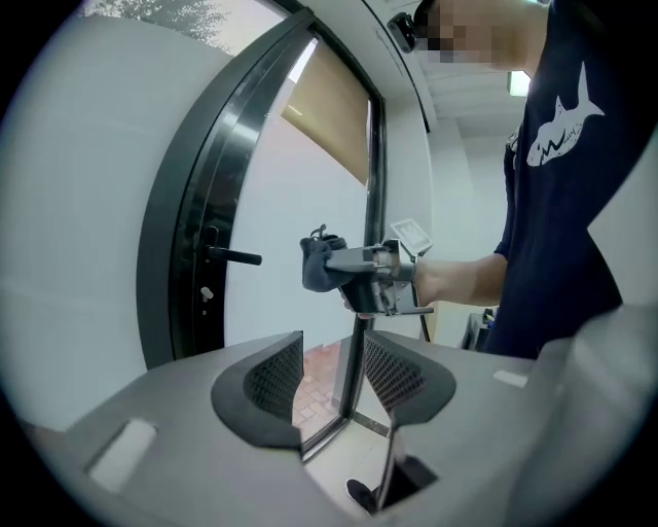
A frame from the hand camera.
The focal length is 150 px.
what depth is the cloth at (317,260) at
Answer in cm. It's about 21.0cm away.
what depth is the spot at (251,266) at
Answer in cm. It's about 39.9cm away.
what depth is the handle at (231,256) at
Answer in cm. It's about 29.6cm away.
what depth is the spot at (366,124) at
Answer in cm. It's about 79.6cm away.
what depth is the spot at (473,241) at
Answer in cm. It's about 103.1cm away.
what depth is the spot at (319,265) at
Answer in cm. It's about 21.0cm away.
